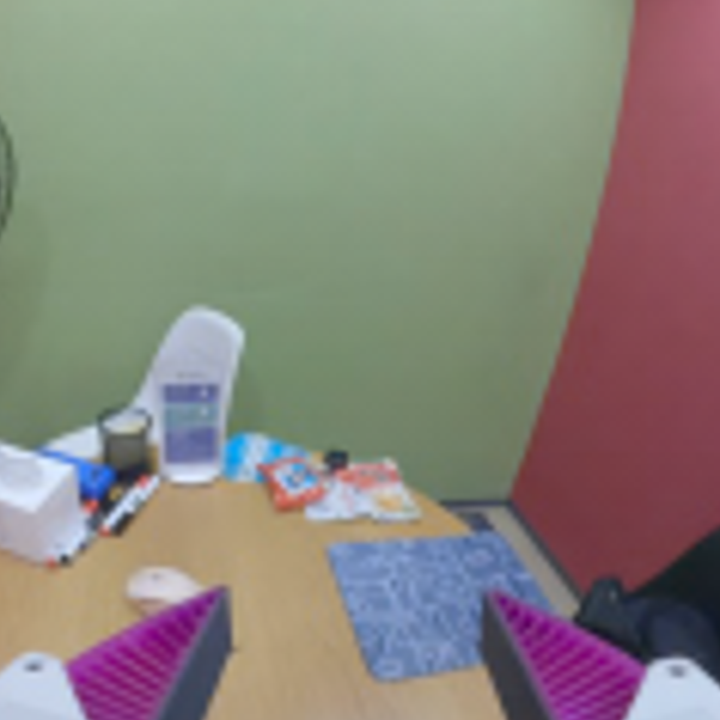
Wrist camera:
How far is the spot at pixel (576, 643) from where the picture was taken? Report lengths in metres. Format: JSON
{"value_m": 0.1}
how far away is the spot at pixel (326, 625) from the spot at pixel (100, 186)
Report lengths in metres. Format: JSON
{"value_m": 1.3}
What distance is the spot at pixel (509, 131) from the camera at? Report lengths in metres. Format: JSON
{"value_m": 1.6}
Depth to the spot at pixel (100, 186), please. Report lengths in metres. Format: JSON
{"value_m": 1.3}
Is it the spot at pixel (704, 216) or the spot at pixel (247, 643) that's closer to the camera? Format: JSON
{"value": "spot at pixel (247, 643)"}
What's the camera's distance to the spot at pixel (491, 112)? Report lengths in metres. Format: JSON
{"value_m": 1.5}
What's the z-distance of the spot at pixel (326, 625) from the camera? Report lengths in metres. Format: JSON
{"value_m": 0.6}
